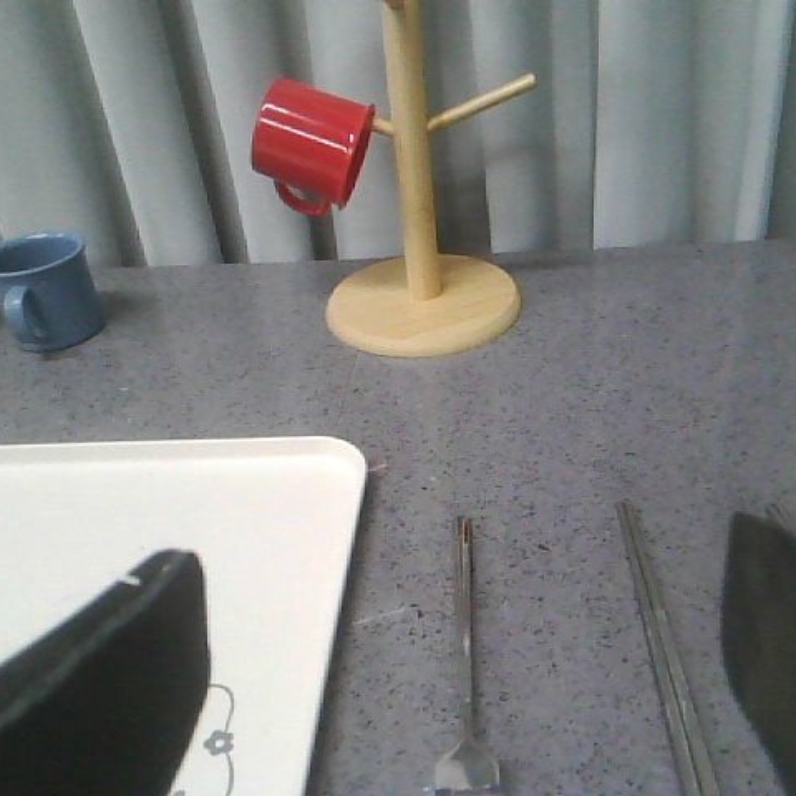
How far would my fingertips travel in a straight line to get to the long-handled metal utensil @ (468,766)? Answer in centimeters. Leave out the unit. 23.2
So is the white plate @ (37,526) left of the fingers, or right of them? left
